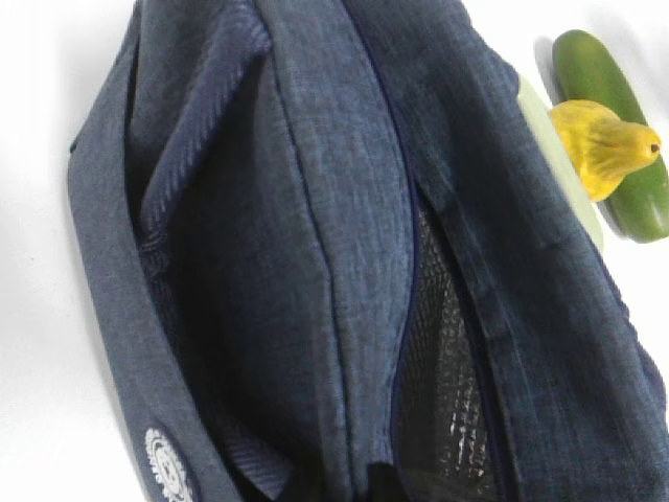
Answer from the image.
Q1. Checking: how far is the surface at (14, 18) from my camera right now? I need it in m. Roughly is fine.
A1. roughly 0.30 m

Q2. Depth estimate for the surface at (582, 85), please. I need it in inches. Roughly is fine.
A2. roughly 15 in

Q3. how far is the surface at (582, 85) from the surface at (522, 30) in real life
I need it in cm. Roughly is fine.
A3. roughly 8 cm

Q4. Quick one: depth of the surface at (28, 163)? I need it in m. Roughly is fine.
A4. roughly 0.28 m

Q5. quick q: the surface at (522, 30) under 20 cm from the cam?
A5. no

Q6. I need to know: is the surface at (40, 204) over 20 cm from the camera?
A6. yes

